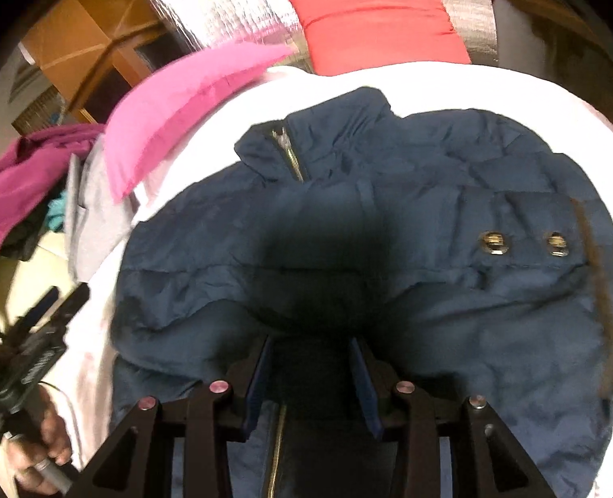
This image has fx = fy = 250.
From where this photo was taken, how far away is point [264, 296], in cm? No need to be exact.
15 cm.

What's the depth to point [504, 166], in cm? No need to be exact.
13 cm.

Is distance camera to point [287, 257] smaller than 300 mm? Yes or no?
Yes.

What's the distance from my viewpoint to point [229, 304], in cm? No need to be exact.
15 cm.

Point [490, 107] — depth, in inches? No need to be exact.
9 in.

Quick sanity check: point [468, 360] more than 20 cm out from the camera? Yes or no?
No.

